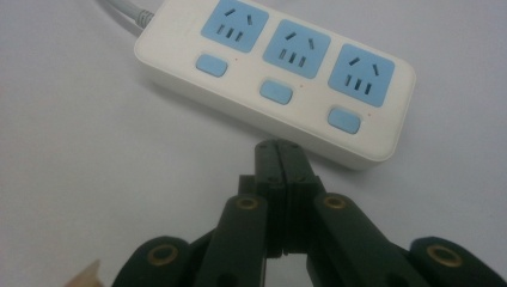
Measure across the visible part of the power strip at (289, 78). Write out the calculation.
True size ≈ 16.4 cm
Edges: (151, 21), (402, 125)
Size in the image = √((402 - 151)² + (125 - 21)²) = 272 px
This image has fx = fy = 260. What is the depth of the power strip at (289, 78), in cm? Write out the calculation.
Distance from the camera = focal length · true size / size in the image = 260 · 16.4 / 272 = 15.7 cm
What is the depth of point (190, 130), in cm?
17.3
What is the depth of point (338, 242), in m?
0.056
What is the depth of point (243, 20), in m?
0.164
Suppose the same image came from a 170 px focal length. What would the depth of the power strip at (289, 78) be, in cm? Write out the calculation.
Distance from the camera = focal length · true size / size in the image = 170 · 16.4 / 272 = 10.2 cm
